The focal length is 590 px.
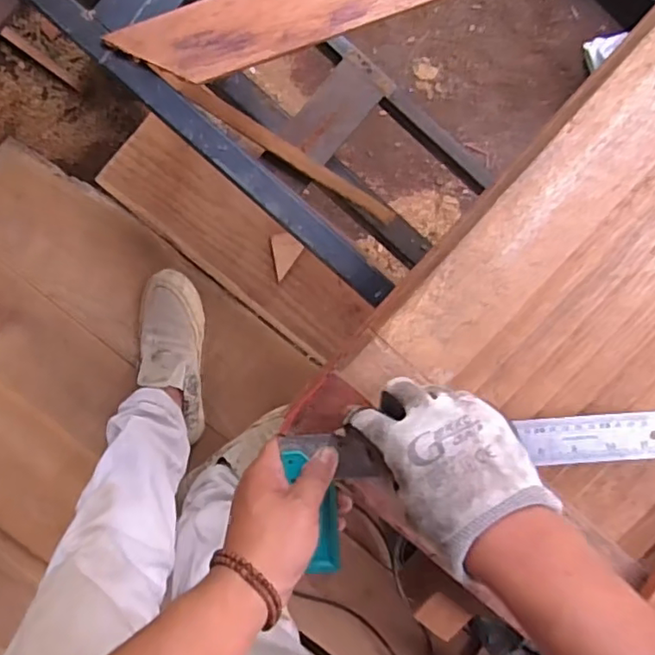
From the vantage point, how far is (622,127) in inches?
17.71

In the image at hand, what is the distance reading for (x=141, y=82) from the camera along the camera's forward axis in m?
0.513

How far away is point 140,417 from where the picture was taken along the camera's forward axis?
0.806 meters

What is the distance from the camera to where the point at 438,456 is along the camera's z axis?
0.351 meters

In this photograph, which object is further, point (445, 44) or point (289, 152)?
point (445, 44)

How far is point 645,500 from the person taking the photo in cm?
53.0

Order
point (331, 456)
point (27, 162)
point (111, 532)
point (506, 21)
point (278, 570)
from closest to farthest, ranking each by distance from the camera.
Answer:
point (278, 570) < point (331, 456) < point (111, 532) < point (27, 162) < point (506, 21)

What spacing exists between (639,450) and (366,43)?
1.366 m

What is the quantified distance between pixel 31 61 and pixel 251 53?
130.7 cm

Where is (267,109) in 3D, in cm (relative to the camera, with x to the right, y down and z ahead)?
(-10.4, -37.1, 97.7)

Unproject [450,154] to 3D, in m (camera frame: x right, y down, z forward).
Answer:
(0.190, -0.276, 0.952)

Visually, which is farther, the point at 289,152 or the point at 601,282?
the point at 289,152

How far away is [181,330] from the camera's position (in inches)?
33.82

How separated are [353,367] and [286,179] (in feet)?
1.738

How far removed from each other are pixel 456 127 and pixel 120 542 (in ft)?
4.539

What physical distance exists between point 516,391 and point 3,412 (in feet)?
2.654

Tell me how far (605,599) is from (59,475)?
868mm

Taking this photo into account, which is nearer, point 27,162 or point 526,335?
point 526,335

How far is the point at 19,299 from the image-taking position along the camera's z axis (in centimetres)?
90.0

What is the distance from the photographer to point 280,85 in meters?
1.517

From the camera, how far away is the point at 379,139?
1.596 meters

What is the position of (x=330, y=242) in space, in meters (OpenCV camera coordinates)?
(0.000, -0.083, 0.564)

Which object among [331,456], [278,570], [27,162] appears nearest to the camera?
[278,570]
